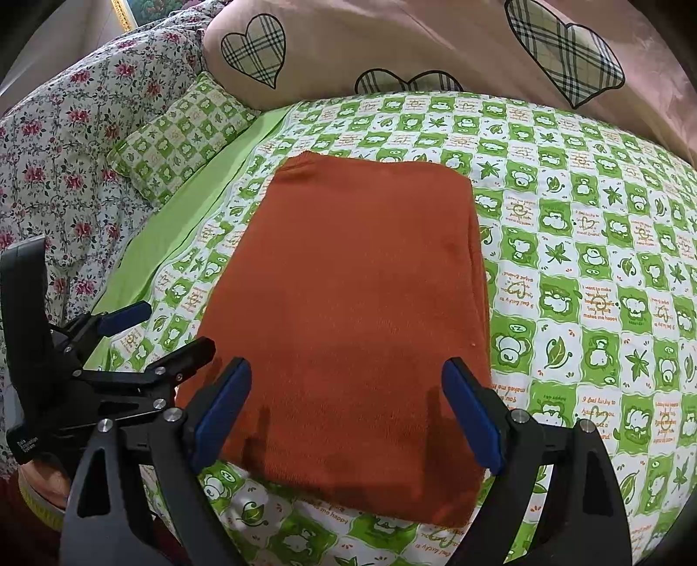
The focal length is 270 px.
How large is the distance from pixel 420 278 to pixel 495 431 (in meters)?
0.12

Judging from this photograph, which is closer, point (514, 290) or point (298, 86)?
point (514, 290)

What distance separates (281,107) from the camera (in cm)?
51.5

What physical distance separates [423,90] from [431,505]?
52.8 cm

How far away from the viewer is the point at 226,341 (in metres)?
0.19

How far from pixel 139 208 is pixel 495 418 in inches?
29.09

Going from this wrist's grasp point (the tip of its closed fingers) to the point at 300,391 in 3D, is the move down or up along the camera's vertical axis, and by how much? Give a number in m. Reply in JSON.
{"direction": "down", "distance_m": 0.026}

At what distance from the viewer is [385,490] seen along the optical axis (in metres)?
0.12

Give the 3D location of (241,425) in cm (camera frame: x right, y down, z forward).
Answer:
(-7.0, 9.1, 15.4)

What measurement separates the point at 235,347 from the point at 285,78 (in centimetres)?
55.6

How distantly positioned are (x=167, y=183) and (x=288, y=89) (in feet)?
1.13

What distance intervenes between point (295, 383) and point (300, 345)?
0.03m

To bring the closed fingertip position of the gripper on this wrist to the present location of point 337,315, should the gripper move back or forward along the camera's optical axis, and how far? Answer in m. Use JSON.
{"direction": "forward", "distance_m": 0.046}

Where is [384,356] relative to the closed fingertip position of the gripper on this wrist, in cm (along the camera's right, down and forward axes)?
(2.1, 0.3, 2.3)

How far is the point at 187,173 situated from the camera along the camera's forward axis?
501 mm

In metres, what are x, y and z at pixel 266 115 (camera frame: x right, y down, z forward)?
(-0.192, -0.418, 0.526)

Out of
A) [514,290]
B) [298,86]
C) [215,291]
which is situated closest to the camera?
[514,290]

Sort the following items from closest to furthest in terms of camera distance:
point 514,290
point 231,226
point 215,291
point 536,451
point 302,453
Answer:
point 536,451 → point 302,453 → point 514,290 → point 215,291 → point 231,226

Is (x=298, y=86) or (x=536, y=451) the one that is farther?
(x=298, y=86)

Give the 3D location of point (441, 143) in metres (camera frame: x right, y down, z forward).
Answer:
(0.119, -0.183, 0.285)

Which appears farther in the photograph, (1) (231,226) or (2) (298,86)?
(2) (298,86)

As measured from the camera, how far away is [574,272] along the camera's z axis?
172 mm

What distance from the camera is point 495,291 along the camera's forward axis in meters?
0.19

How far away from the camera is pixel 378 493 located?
11.6 cm

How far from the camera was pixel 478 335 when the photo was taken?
140 mm

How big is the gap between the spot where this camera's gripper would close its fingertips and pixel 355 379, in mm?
27

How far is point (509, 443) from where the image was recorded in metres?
0.06
